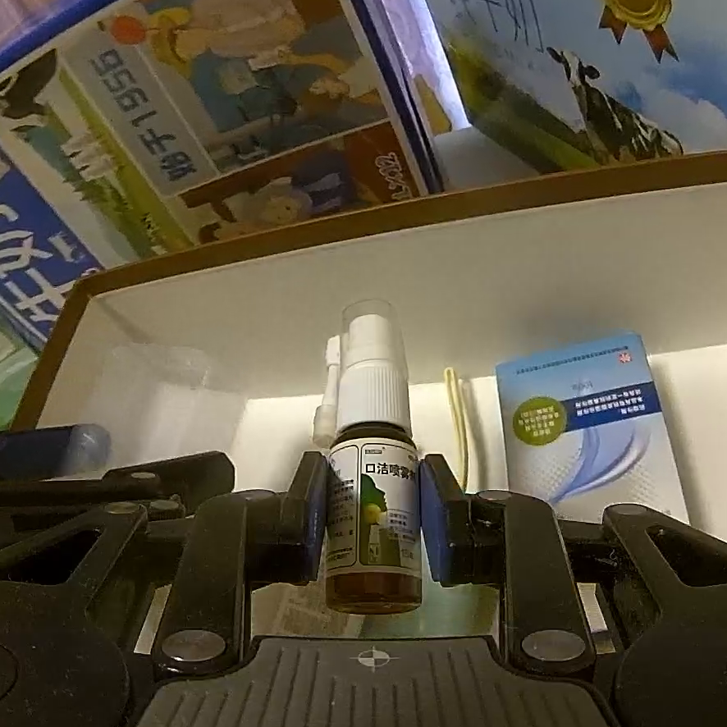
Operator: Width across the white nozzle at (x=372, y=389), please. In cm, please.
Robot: 1.6 cm
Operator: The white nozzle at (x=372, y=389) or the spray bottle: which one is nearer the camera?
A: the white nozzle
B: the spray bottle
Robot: B
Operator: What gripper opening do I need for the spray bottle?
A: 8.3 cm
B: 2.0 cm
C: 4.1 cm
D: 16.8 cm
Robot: B
